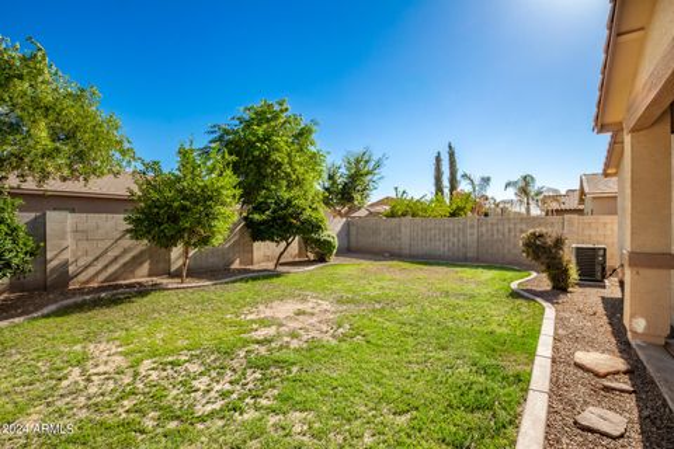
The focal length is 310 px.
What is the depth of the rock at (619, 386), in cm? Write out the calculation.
Edges: (600, 384), (634, 389)
Actual size: about 34.4 cm
Apparent size = sqrt((634 - 600)^2 + (389 - 384)^2) = 34 px
Distance from the camera = focal length * actual size / apparent size = 310 * 34.4 / 34 = 313.6 cm
